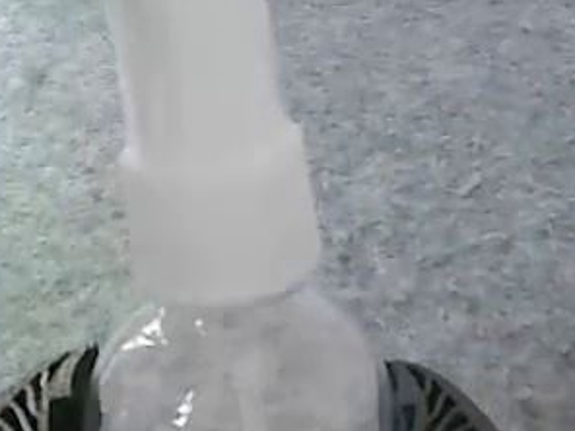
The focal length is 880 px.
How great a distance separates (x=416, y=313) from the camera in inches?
12.64

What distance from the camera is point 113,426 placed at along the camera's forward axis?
12.1 centimetres

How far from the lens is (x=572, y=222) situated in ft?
1.12

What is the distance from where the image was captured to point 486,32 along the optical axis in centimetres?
43.2

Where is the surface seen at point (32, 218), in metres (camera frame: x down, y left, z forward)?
(0.001, 0.111, 0.380)

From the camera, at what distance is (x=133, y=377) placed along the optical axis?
12.2cm

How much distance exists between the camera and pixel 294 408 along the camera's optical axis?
121 mm

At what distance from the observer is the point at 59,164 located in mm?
403

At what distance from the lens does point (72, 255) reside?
360 mm

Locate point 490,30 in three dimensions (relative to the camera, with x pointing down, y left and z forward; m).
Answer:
(-0.090, -0.099, 0.432)

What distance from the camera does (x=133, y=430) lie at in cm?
12.1

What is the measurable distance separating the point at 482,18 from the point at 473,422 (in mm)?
363

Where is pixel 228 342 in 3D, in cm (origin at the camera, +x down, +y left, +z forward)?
(1.7, 0.8, 11.9)
